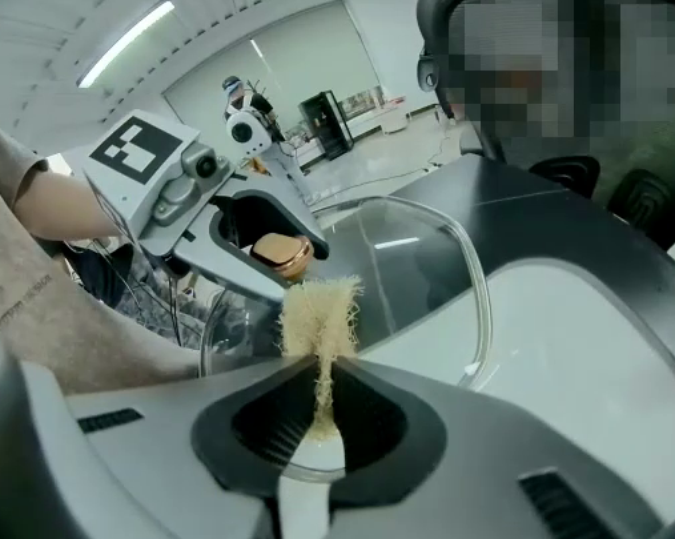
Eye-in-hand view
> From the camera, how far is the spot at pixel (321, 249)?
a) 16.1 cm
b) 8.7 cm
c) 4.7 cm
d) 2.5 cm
a)
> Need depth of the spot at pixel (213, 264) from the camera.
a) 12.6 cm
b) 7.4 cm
a)
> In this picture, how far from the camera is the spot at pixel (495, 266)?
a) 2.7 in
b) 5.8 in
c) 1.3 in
b)
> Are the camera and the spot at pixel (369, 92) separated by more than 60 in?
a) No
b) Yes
b)
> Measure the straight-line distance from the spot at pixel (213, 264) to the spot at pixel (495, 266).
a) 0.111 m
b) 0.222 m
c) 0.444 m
b)
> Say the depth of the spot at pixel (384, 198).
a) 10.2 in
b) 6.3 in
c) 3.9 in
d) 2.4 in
a)
